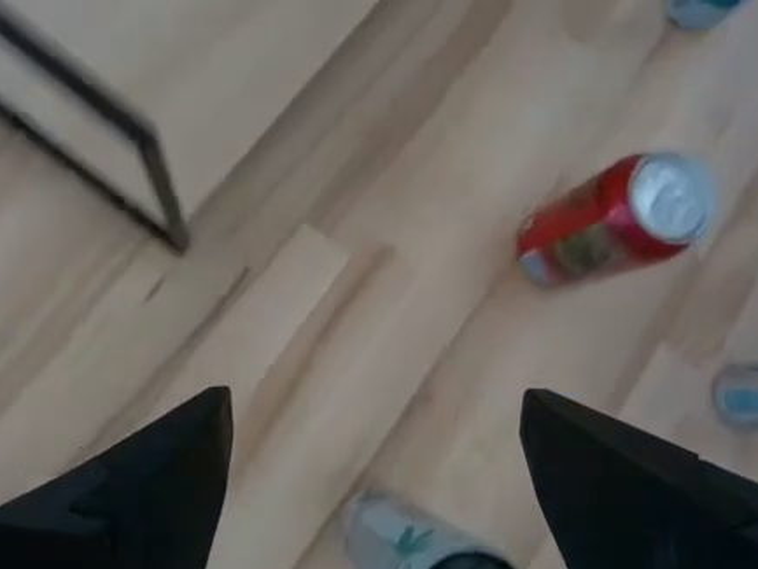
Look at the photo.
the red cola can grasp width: 59 millimeters.
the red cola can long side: 123 millimeters.
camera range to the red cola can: 314 millimeters.
